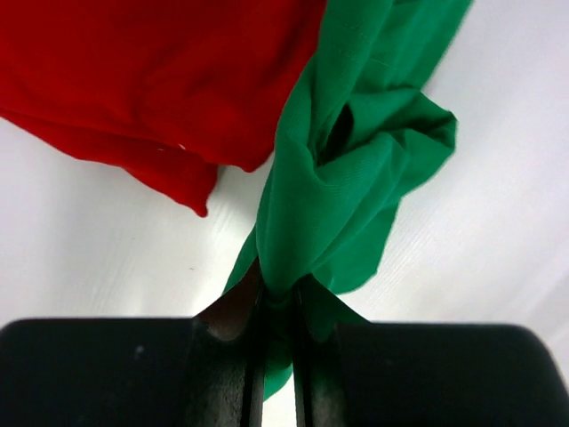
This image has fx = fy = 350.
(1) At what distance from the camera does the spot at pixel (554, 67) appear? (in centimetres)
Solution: around 26.5 centimetres
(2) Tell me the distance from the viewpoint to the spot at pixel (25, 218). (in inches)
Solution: around 10.3 inches
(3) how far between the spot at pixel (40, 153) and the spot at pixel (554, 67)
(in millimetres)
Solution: around 384 millimetres
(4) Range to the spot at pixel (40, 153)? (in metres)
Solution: around 0.240 metres
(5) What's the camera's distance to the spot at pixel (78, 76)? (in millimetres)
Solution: around 195 millimetres
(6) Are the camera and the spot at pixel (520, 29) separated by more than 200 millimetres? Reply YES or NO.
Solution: YES
